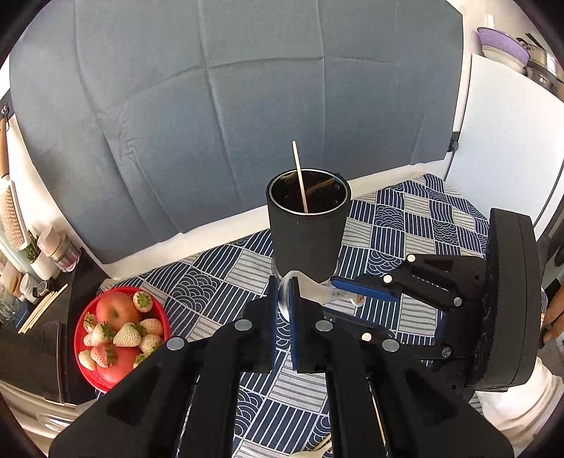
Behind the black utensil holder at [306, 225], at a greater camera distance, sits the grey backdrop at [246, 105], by 76 millimeters.
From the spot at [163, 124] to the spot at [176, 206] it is 166 millimeters.
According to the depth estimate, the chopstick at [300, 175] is 297 millimeters from the camera.
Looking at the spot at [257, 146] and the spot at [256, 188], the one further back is the spot at [256, 188].
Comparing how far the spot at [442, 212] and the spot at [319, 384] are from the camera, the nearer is the spot at [319, 384].
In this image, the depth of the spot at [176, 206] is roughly 392 millimeters.
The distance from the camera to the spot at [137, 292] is 254 millimeters.
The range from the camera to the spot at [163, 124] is 281 millimeters.
